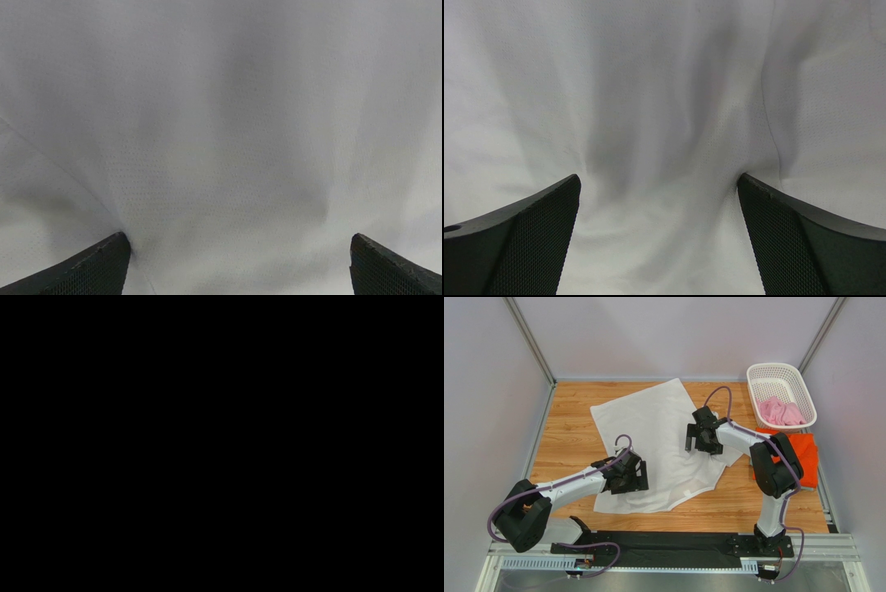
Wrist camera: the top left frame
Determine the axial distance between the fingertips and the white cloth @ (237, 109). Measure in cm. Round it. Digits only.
3
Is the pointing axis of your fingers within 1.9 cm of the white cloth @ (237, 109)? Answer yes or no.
no
